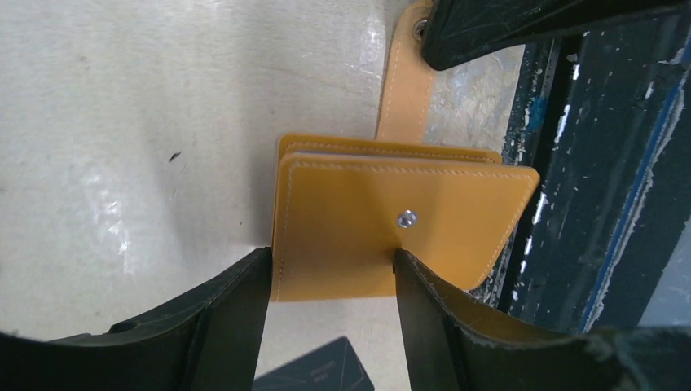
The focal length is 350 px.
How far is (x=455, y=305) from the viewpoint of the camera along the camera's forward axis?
8.6 centimetres

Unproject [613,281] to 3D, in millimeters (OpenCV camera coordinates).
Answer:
(167, 53, 221)

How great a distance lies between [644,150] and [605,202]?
0.03m

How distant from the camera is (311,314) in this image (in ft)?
0.59

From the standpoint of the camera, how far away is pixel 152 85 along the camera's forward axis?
122mm

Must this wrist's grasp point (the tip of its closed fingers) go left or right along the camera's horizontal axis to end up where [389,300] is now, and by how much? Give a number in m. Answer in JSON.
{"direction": "right", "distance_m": 0.029}

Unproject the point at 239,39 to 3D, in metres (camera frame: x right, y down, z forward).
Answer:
(-0.039, -0.056, 0.123)

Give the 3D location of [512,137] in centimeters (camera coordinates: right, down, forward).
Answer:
(8.1, -3.1, 17.6)

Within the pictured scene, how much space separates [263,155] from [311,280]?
0.181ft

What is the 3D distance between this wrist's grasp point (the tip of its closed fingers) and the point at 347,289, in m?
0.02

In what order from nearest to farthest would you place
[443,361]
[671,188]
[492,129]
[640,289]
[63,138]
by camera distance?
1. [443,361]
2. [63,138]
3. [492,129]
4. [671,188]
5. [640,289]

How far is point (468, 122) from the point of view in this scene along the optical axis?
0.522 ft

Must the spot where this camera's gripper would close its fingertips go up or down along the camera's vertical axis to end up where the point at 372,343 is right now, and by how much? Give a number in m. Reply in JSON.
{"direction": "down", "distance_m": 0.058}

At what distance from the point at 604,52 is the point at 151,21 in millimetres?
187

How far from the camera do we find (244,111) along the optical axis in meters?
0.13

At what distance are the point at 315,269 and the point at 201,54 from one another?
0.09 metres

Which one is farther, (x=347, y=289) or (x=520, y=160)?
(x=520, y=160)

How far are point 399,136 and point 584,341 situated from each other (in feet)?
0.41

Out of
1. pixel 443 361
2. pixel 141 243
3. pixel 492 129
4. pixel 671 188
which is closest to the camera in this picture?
pixel 443 361

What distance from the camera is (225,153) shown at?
13.7 cm

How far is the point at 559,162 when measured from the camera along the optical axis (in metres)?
0.18

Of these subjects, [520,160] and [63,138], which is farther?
[520,160]

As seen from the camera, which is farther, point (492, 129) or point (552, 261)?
point (552, 261)

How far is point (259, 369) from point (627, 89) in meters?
0.23

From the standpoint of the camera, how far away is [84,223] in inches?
5.26

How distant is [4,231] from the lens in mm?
128

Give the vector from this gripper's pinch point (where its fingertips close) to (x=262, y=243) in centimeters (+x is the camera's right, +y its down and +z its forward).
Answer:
(-3.1, -0.4, 0.8)
